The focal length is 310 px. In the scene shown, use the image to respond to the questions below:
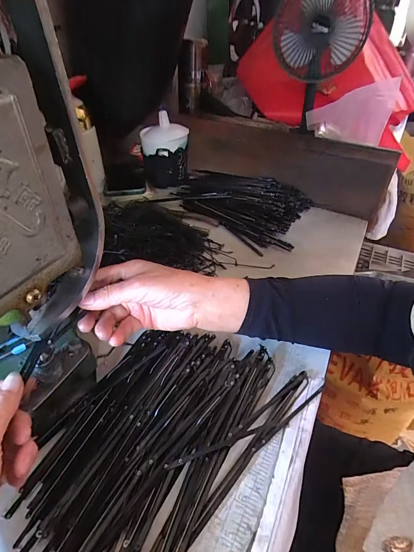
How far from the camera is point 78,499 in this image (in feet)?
0.75

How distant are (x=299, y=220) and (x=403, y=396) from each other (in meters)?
0.41

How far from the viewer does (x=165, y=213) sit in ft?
1.73

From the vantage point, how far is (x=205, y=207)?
1.789ft

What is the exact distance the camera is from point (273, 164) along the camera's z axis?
579 millimetres

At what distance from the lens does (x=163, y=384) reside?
286 millimetres

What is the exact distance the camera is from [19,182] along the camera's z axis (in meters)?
0.16

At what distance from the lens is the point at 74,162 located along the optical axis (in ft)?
0.74

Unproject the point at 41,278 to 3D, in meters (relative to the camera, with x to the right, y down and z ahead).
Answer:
(-0.106, 0.002, 0.199)

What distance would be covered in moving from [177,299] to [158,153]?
1.238ft

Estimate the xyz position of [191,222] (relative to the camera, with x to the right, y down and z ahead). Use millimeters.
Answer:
(-27, -92, 532)

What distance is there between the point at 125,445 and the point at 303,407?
16.2 centimetres

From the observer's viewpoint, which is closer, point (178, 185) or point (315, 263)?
point (315, 263)

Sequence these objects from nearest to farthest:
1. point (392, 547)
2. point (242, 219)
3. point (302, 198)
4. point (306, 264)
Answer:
point (392, 547)
point (306, 264)
point (242, 219)
point (302, 198)

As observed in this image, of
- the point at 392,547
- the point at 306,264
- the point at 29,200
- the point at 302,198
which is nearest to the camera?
the point at 29,200

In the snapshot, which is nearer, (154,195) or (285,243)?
(285,243)

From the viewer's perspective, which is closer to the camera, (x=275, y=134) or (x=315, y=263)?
(x=315, y=263)

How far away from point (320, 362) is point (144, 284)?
201mm

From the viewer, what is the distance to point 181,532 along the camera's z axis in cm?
22.1

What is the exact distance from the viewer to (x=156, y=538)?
222mm

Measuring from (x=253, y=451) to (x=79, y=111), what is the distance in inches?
21.49

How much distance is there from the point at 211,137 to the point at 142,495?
56.2 centimetres

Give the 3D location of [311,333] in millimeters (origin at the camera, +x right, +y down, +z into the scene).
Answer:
(109, 60, 326)
